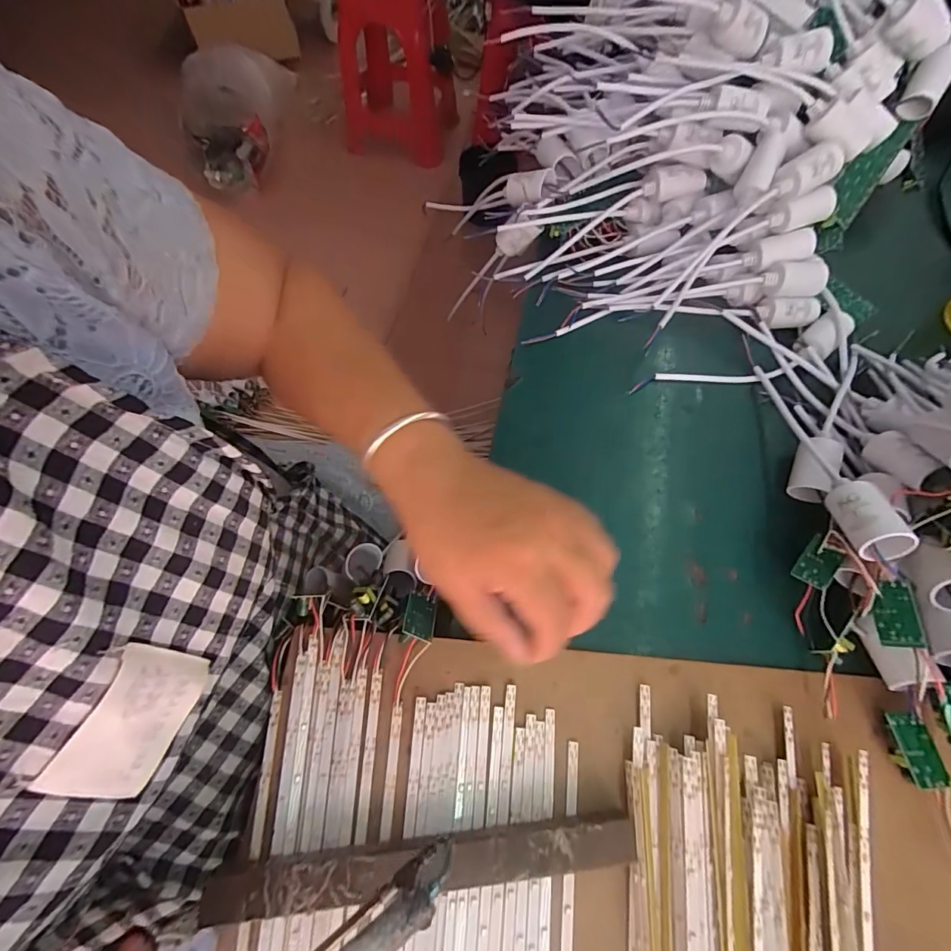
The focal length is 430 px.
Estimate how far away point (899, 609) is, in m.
0.253
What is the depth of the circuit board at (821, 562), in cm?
29.2
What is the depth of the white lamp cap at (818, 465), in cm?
32.6
